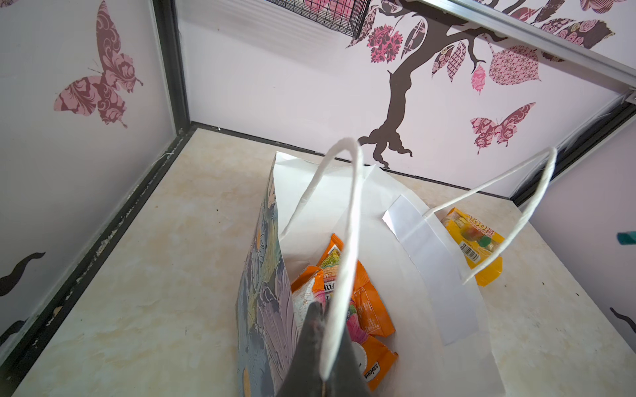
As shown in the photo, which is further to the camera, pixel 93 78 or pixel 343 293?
pixel 93 78

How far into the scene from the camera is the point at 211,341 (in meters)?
0.314

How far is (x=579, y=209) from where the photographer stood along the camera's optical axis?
697 mm

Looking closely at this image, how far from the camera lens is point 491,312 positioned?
476 millimetres

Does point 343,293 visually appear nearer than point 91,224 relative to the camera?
Yes

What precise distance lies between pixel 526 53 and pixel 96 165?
97.7cm

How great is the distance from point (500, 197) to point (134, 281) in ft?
3.655

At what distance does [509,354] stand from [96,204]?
0.812 m

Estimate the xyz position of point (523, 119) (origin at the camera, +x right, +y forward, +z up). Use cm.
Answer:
(63.1, 68.9, 20.1)

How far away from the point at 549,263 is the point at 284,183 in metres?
0.844

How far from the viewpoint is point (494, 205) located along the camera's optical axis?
77.1 centimetres

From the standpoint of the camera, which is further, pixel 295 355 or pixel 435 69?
pixel 435 69

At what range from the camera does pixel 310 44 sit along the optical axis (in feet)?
1.753

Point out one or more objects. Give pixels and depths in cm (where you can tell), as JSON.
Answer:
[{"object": "cord handle", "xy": [350, 206]}, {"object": "yellow packet", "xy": [475, 241], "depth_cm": 52.9}]

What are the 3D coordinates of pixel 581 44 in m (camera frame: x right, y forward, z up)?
(0.644, 0.544, 0.332)

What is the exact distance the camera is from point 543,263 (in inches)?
25.07

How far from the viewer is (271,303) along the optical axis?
143 millimetres

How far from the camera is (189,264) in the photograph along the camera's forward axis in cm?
37.3
